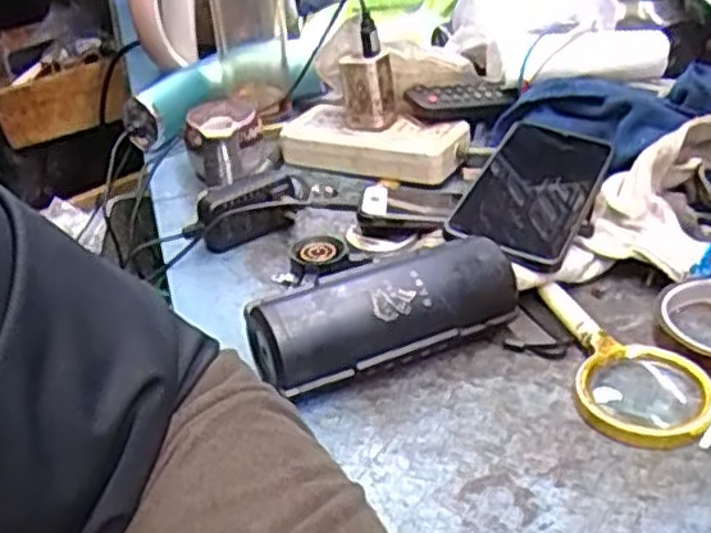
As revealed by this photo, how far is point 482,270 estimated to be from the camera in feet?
1.634

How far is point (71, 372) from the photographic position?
29.4 centimetres

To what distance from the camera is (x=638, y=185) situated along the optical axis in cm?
59.2

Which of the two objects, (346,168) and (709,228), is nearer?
(709,228)

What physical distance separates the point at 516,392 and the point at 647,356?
0.076 meters

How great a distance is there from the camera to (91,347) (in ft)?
0.990

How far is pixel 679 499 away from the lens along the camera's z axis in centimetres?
40.2

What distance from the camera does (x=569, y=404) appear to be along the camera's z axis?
46.3cm

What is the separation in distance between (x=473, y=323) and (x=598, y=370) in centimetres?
7.4

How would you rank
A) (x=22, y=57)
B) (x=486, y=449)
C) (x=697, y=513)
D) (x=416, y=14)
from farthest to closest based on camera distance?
(x=22, y=57) → (x=416, y=14) → (x=486, y=449) → (x=697, y=513)

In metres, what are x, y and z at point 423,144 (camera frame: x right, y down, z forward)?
(0.055, -0.098, 0.701)

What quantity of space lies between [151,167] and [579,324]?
1.412 ft

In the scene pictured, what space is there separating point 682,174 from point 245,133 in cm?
33.4

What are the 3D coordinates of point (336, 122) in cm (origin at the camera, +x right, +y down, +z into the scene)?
(-1.6, -12.1, 73.1)

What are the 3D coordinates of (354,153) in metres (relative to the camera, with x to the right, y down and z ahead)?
(-0.001, -0.093, 0.713)

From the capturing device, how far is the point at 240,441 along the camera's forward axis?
0.317 meters

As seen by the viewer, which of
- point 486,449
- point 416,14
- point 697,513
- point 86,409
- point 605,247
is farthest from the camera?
point 416,14

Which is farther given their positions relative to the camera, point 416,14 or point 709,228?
point 416,14

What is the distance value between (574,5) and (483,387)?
1.235 feet

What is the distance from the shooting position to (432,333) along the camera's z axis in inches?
19.00

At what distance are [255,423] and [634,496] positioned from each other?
0.627 ft

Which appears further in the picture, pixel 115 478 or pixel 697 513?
pixel 697 513

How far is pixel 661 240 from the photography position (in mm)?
553
